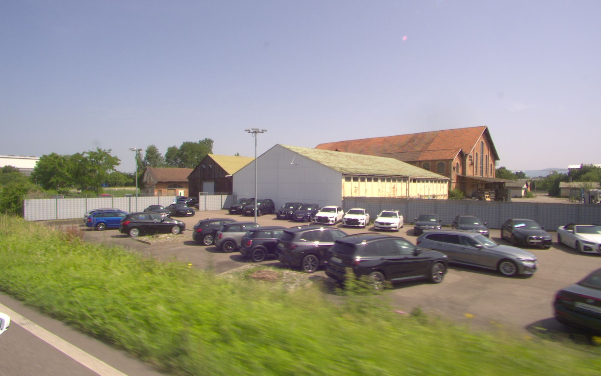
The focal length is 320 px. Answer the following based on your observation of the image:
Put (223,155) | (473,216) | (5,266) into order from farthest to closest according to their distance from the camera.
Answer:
(223,155) > (473,216) > (5,266)

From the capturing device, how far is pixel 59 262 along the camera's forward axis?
6.04m

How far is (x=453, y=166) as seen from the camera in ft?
183

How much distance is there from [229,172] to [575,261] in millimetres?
41586

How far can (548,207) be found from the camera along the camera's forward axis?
2547 centimetres

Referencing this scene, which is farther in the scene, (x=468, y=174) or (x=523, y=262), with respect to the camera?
(x=468, y=174)

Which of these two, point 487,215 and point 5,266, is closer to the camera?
point 5,266

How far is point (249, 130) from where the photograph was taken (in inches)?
953

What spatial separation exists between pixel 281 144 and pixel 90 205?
73.6 ft

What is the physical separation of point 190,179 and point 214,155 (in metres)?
7.72

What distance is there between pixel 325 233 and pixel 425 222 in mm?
12618

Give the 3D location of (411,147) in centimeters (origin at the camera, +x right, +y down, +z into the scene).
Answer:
(2355, -817, 6919)

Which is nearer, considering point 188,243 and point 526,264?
point 526,264

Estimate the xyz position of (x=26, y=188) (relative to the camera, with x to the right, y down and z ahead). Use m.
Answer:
(-27.34, 0.01, 31.69)

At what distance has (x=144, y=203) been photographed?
3825 centimetres

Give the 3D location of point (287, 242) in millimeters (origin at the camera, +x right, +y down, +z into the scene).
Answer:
(-517, 2074, 12711)

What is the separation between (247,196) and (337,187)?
1615 centimetres

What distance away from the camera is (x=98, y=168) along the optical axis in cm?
6022

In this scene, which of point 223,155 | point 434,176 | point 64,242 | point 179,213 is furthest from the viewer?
point 223,155

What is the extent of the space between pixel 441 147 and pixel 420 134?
10261 mm

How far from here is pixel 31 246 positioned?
25.1 ft

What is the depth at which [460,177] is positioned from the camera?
58.3 meters

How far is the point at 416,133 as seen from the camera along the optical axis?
74.8 metres
